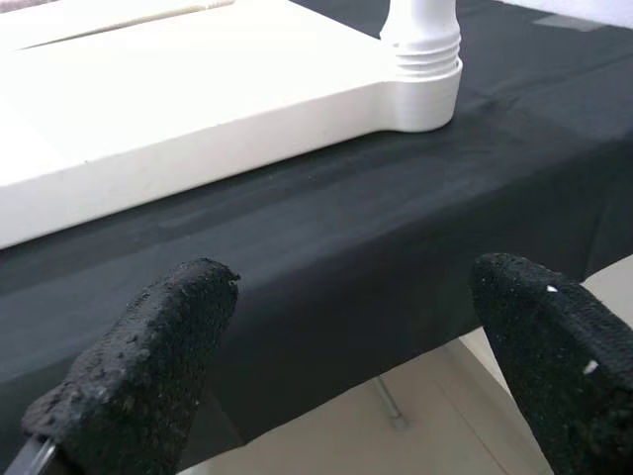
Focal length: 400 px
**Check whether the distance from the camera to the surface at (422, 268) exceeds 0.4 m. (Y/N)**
N

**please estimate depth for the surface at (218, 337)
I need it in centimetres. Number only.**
9.2

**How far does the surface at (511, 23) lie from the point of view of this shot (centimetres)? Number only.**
38.4

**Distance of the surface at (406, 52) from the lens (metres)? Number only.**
0.219

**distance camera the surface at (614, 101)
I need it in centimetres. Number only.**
24.7

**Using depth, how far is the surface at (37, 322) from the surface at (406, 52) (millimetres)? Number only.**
215

